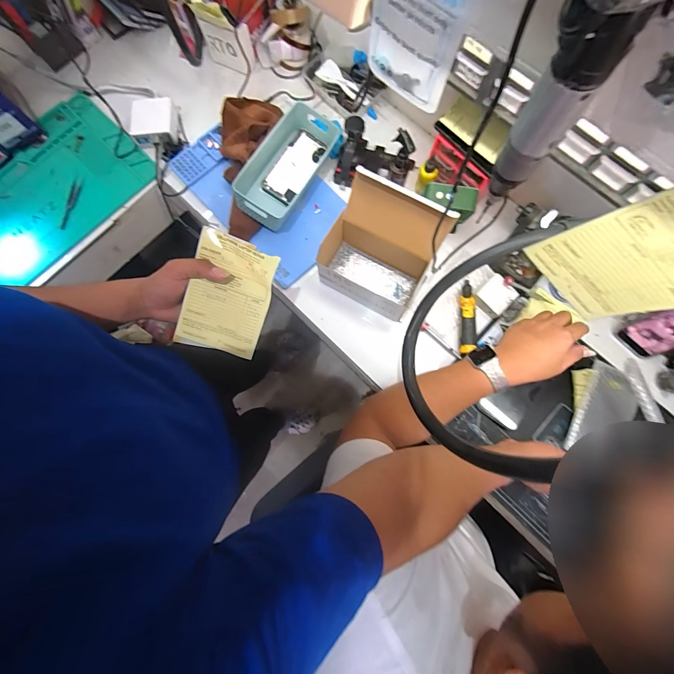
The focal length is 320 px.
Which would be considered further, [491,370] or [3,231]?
[3,231]

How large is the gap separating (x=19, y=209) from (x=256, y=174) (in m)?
0.496

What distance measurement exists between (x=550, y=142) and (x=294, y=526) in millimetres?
318

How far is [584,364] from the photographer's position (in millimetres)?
597

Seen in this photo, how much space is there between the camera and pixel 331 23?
64.3cm

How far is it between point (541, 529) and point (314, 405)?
3.051 feet

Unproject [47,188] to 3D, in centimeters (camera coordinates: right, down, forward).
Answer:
(-60.0, -30.8, 67.1)

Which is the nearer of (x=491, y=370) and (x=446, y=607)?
(x=446, y=607)

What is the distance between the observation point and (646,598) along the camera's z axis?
250mm

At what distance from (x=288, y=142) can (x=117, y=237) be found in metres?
0.419

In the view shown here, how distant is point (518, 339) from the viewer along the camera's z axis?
20.18 inches

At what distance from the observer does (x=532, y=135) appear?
21.6cm

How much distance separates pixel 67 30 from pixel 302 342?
40.97 inches

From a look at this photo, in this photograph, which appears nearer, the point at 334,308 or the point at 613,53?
the point at 613,53

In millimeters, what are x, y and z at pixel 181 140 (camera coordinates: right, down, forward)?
(-337, -428, 702)

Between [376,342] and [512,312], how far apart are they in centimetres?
26.4

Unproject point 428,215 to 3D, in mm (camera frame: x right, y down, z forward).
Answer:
(142, -188, 501)

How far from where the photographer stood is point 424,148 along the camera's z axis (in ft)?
2.406

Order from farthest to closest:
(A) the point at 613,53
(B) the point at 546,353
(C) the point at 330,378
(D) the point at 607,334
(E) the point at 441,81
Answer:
(C) the point at 330,378, (D) the point at 607,334, (B) the point at 546,353, (E) the point at 441,81, (A) the point at 613,53

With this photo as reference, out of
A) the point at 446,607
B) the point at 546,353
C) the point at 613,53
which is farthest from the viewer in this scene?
the point at 546,353

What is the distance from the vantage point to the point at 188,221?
0.812 metres

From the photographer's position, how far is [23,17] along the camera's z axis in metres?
0.619

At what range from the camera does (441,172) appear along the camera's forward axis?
24.85 inches
